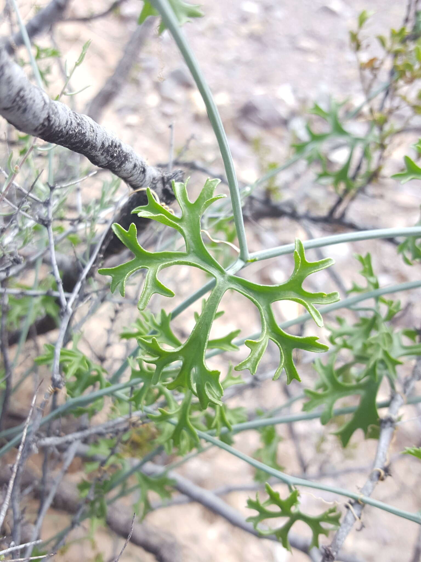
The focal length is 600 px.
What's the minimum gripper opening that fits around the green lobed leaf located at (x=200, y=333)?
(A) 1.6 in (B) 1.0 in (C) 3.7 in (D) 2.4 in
D
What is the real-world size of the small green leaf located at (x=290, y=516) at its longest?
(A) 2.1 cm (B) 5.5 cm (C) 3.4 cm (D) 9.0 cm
C
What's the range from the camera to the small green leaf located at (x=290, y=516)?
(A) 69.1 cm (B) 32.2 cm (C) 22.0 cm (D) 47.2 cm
C
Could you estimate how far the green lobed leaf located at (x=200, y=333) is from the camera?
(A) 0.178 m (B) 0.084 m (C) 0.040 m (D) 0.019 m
A
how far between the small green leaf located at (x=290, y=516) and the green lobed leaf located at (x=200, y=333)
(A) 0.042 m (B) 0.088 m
B
